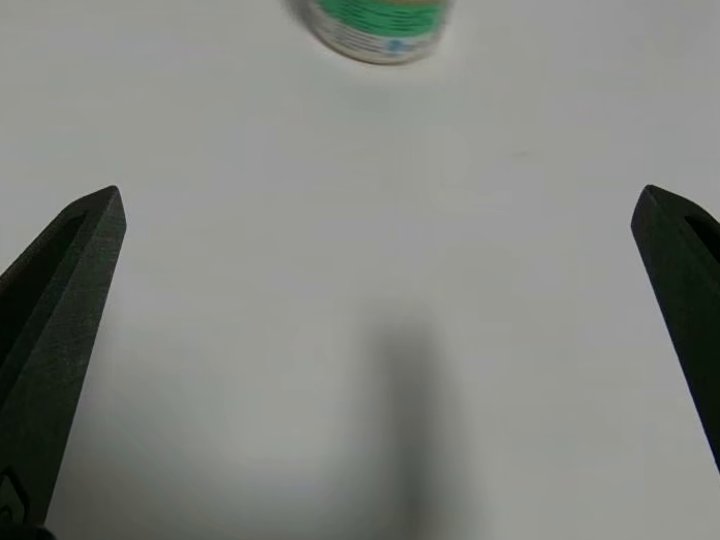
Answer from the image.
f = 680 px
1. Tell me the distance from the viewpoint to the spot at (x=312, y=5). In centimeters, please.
29.2
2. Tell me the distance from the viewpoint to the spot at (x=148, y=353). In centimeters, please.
19.3
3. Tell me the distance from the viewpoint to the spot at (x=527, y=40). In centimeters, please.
33.2
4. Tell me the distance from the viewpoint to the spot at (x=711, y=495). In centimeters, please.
20.8
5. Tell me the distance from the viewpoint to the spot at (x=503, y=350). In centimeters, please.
22.2
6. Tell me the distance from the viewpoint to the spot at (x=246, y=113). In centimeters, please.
26.0
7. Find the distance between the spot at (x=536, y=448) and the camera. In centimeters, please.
20.5
